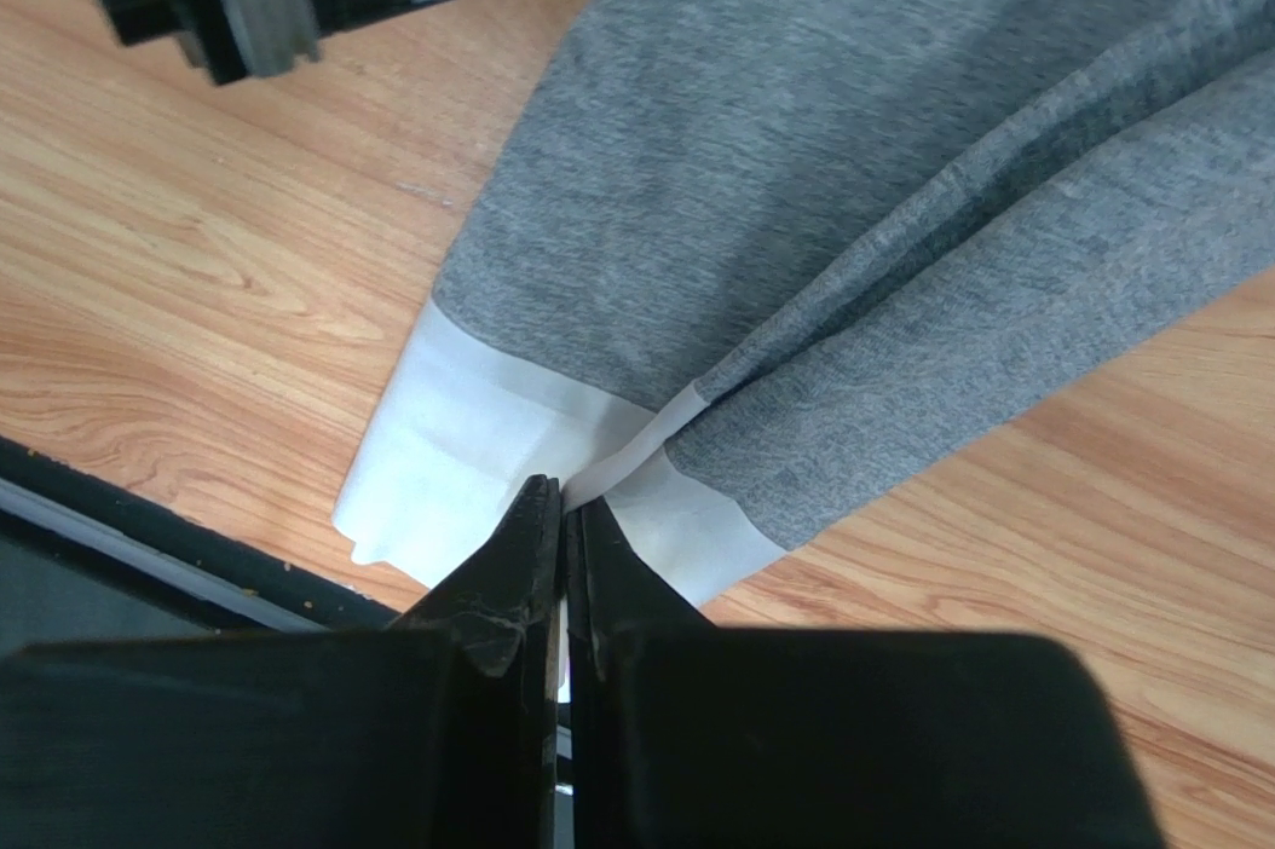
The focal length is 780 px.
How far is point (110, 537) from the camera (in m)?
0.243
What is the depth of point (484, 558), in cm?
10.3
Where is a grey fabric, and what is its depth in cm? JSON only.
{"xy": [859, 200], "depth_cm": 14.0}
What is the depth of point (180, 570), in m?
0.242
